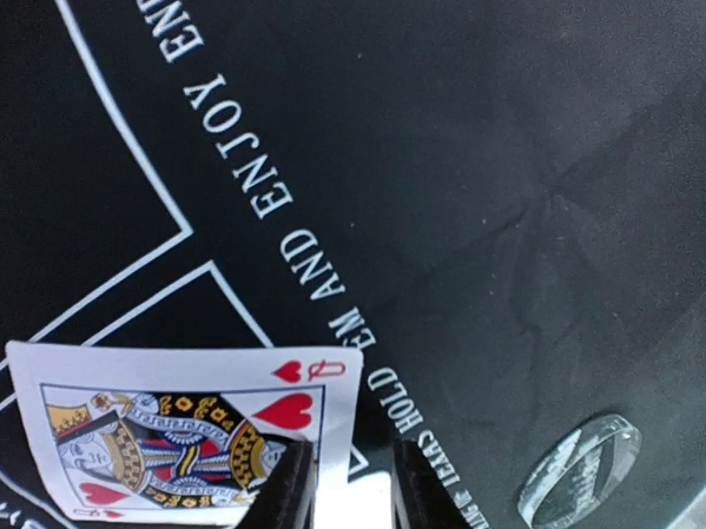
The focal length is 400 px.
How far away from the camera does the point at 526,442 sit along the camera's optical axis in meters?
0.115

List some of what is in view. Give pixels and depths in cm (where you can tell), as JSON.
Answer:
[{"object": "clear disc", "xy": [579, 473]}, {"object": "black mat", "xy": [473, 176], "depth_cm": 8.1}]

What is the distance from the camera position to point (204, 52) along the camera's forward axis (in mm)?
61

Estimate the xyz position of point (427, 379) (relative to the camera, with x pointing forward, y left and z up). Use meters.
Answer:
(0.095, -0.018, -0.028)

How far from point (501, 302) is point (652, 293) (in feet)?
0.225

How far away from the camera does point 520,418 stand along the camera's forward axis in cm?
11.0

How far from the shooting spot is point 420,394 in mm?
96

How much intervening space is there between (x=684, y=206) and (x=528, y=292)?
0.244ft

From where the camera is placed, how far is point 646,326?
116mm

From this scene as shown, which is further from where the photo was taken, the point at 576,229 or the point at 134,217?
the point at 576,229

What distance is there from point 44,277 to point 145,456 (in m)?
0.049

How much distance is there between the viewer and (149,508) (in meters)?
0.087

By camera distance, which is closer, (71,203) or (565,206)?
(71,203)

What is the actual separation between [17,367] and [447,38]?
0.119 m

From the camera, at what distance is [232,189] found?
70 mm

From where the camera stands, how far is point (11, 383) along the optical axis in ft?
0.225

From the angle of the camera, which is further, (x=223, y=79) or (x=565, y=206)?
(x=565, y=206)

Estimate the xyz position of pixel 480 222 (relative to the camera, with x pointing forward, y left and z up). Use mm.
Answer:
(85, -28, 9)
